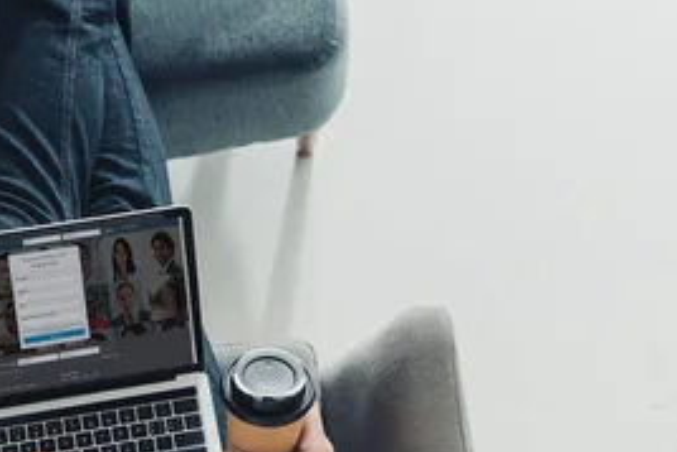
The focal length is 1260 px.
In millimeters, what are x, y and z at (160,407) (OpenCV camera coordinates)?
(-160, 163, 1139)

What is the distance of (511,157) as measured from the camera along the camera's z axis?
1.69 meters

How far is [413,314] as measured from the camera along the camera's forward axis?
3.56 feet

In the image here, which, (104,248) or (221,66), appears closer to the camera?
(104,248)

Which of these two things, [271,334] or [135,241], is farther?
[271,334]

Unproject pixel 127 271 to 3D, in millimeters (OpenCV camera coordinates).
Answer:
(-180, 39, 1077)

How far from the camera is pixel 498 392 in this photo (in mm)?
1605

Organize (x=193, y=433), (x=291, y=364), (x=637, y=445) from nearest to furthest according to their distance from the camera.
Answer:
(x=291, y=364)
(x=193, y=433)
(x=637, y=445)

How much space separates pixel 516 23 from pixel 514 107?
4.9 inches

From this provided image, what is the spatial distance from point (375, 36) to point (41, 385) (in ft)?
2.64

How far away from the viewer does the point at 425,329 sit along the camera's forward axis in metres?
1.07

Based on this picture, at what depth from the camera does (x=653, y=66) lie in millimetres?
1743

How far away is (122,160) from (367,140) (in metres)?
0.52

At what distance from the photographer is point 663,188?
1690 mm

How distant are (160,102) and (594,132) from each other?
0.65 metres

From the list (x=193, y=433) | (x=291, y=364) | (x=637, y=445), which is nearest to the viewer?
(x=291, y=364)

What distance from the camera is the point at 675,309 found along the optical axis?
1.64m

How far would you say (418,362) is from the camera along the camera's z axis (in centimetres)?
106

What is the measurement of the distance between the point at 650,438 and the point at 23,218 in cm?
84

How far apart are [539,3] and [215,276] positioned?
0.59 meters

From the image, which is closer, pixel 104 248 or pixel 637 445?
pixel 104 248

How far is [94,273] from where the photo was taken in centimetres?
107

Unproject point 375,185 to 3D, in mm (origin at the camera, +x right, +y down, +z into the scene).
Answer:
(48, -54, 1676)
